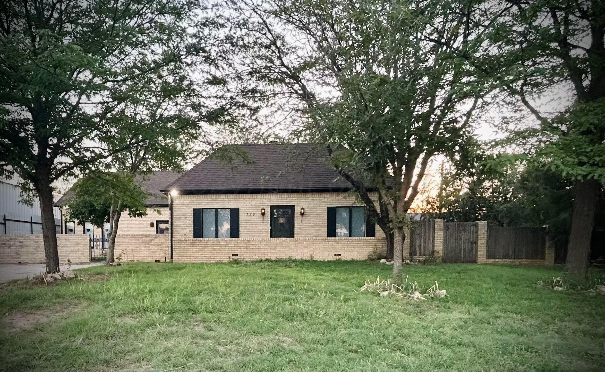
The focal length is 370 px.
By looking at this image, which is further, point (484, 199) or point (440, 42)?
point (484, 199)

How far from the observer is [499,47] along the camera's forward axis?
18.7 feet

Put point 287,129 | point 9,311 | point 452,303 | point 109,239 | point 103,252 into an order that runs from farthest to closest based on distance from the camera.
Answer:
point 103,252
point 109,239
point 287,129
point 452,303
point 9,311

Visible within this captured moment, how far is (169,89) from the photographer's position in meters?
6.91

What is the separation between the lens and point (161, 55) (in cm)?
693

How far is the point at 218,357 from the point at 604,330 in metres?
3.93

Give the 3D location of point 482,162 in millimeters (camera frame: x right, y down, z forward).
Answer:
(2604, -336, 5371)

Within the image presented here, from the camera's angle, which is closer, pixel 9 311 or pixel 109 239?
pixel 9 311

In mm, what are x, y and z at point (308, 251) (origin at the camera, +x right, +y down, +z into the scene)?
(182, 2091, 11883)

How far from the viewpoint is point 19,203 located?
3.53 metres

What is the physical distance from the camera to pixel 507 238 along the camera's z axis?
11.5 m

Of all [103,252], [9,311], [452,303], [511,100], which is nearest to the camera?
[9,311]

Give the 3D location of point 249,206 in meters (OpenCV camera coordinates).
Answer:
(-1.73, 0.69, 12.19)

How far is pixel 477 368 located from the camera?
3078mm

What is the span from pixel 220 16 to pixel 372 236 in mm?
7732

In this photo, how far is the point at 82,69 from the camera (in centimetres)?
501

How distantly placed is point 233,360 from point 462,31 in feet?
21.3

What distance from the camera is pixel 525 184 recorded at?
37.6 feet

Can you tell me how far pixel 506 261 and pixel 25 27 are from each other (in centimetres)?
1262

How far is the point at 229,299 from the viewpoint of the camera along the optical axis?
520 centimetres

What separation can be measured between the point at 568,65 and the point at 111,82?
22.7 ft

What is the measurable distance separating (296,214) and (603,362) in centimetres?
946

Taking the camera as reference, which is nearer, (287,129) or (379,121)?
(379,121)
